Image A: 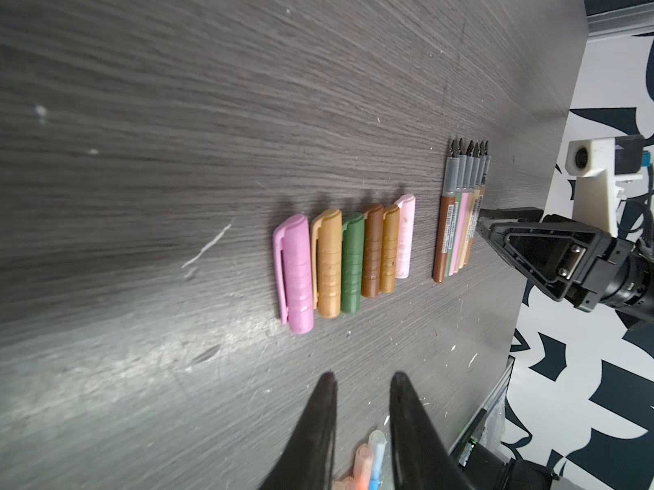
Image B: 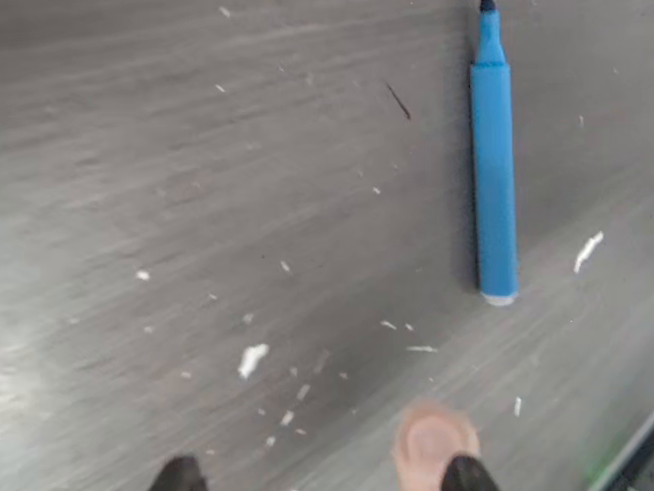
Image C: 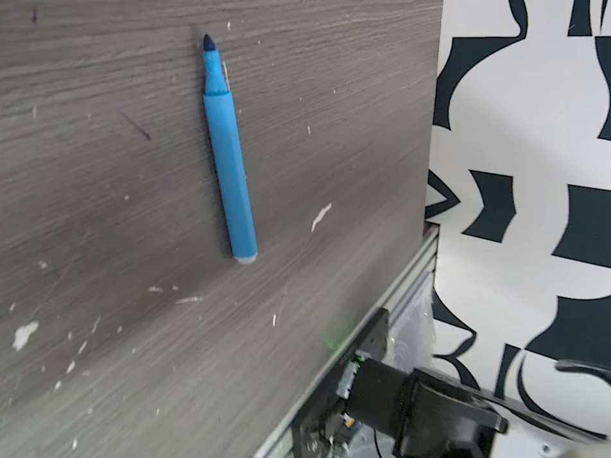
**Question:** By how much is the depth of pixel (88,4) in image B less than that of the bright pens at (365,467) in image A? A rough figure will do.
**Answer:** 9 centimetres

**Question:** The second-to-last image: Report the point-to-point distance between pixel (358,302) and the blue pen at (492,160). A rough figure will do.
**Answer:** 8 centimetres

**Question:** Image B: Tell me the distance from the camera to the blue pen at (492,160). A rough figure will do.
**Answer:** 26 centimetres

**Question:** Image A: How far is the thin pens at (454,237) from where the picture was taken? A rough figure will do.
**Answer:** 25 centimetres

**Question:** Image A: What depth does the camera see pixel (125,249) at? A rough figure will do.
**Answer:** 10 centimetres

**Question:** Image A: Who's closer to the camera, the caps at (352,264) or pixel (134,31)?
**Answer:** pixel (134,31)

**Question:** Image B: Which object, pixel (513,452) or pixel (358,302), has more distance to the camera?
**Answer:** pixel (513,452)

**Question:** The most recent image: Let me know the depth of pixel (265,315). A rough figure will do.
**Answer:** 32 centimetres

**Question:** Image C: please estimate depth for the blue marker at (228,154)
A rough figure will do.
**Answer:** 23 centimetres

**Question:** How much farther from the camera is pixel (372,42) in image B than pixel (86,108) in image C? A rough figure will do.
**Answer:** 4 centimetres

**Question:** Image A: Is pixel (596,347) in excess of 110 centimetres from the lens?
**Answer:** no

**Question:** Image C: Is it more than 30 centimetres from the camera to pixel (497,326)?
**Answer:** yes

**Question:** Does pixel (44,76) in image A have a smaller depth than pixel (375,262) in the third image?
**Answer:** yes

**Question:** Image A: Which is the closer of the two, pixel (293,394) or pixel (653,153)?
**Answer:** pixel (293,394)

